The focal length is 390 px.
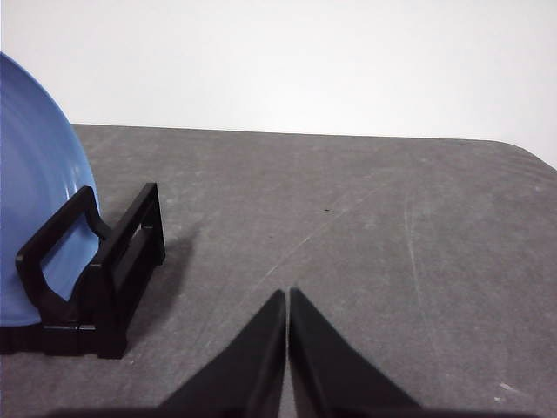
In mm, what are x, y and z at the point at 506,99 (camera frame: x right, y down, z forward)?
(396, -194, 708)

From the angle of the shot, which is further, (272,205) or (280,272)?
(272,205)

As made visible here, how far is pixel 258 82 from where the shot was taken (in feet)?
2.265

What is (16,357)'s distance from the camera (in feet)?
0.880

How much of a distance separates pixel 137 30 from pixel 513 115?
67.7 centimetres

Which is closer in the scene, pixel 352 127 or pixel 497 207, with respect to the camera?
pixel 497 207

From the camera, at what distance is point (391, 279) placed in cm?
36.1

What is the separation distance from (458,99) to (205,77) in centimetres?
45.1

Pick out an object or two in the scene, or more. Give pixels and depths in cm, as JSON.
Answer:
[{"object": "blue plate", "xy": [40, 191], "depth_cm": 32.8}]

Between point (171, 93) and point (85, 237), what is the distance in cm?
42.6

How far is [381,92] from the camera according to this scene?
701mm

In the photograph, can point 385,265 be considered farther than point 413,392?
Yes

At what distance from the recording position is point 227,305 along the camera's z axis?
322 millimetres

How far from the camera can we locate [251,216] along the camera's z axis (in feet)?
1.482

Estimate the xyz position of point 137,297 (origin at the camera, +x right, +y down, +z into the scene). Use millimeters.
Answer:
(-119, 72, 317)

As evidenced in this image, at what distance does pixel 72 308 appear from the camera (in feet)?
0.889

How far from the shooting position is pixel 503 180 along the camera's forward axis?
0.578 m

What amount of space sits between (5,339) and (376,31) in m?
0.642
